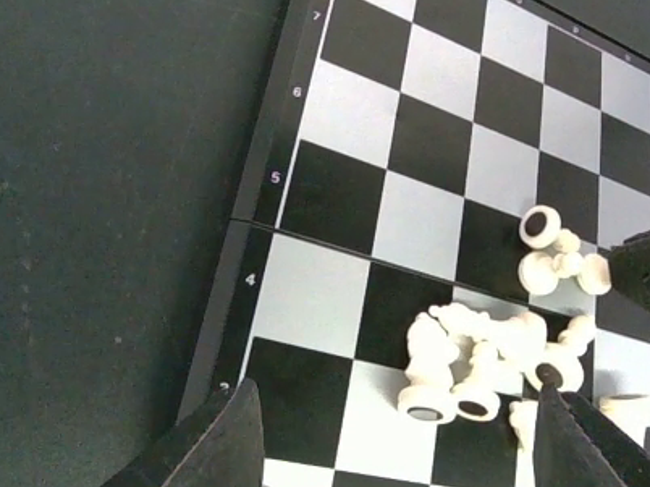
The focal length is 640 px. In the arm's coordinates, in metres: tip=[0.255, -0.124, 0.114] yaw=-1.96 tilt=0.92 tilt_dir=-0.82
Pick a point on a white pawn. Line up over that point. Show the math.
White pawn: pixel (521, 415)
Where the gripper would land: (228, 433)
Offset right in the picture: about 0.089 m
Offset up in the picture: about 0.006 m
Picture right, in the arm's axes = (cos(yaw), sin(yaw)) = (cos(-1.96), sin(-1.96)) = (-0.379, -0.925)
Picture up, in the arm's axes = (-sin(yaw), cos(yaw)) = (0.925, -0.379)
Move = offset right * picture right + offset up * picture up = 0.089 * (-0.379, -0.925) + 0.006 * (0.925, -0.379) = (-0.028, -0.085) m
Goal = tip + move = (0.255, -0.124) + (-0.028, -0.085) = (0.227, -0.209) m
Length of the move = sqrt((-0.028)^2 + (-0.085)^2) = 0.089 m
Lined up before moving (within 0.02 m)? 0.089 >= 0.02, so no
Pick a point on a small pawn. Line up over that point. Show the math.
Small pawn: pixel (476, 393)
Where the gripper would land: (228, 433)
Offset right in the picture: about 0.066 m
Offset up in the picture: about 0.012 m
Picture right, in the arm's axes = (cos(yaw), sin(yaw)) = (cos(-1.96), sin(-1.96)) = (-0.379, -0.925)
Picture up, in the arm's axes = (-sin(yaw), cos(yaw)) = (0.925, -0.379)
Move = offset right * picture right + offset up * picture up = 0.066 * (-0.379, -0.925) + 0.012 * (0.925, -0.379) = (-0.014, -0.066) m
Goal = tip + move = (0.255, -0.124) + (-0.014, -0.066) = (0.241, -0.190) m
Length of the move = sqrt((-0.014)^2 + (-0.066)^2) = 0.067 m
Lined up before moving (within 0.02 m)? 0.067 >= 0.02, so no
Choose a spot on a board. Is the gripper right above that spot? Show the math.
Board: pixel (435, 104)
Where the gripper would land: (228, 433)
Offset right in the picture: about 0.061 m
Offset up in the picture: about 0.116 m
Picture right, in the arm's axes = (cos(yaw), sin(yaw)) = (cos(-1.96), sin(-1.96)) = (-0.379, -0.925)
Picture up, in the arm's axes = (-sin(yaw), cos(yaw)) = (0.925, -0.379)
Move = offset right * picture right + offset up * picture up = 0.061 * (-0.379, -0.925) + 0.116 * (0.925, -0.379) = (0.084, -0.100) m
Goal = tip + move = (0.255, -0.124) + (0.084, -0.100) = (0.339, -0.224) m
Length of the move = sqrt(0.084^2 + (-0.100)^2) = 0.131 m
Lined up (within 0.02 m)? 0.131 >= 0.02, so no
